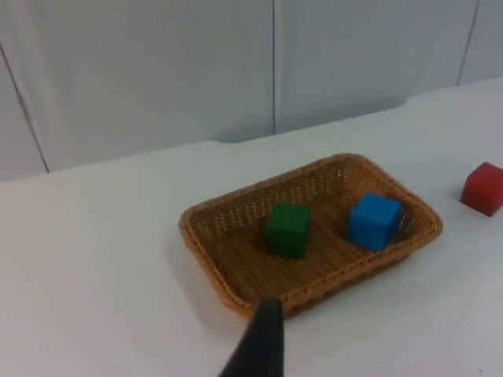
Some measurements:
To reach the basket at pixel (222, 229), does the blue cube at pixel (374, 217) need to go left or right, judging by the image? left
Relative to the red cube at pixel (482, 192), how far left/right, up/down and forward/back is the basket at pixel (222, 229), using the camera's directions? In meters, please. 0.359 left, 0.051 down and 0.031 back
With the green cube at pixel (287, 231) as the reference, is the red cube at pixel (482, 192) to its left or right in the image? right
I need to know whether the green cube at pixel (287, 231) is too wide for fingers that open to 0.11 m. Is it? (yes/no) No
